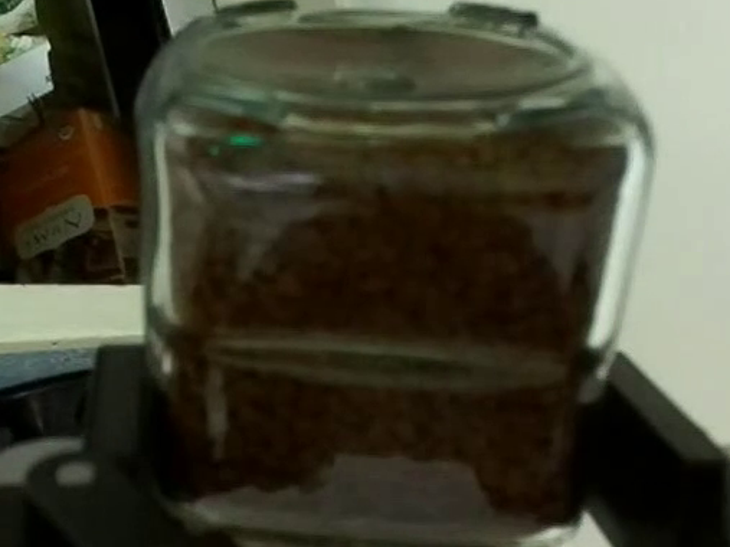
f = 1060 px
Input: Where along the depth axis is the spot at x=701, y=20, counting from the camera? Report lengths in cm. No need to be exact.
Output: 54 centimetres
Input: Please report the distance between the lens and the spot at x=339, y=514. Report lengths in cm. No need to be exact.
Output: 14 centimetres
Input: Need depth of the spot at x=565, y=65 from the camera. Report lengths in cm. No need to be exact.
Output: 14 centimetres
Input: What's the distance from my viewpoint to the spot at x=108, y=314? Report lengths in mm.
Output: 418 millimetres
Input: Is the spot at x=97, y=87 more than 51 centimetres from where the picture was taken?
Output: Yes
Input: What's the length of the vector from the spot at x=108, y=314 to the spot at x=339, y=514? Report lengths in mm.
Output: 299 millimetres
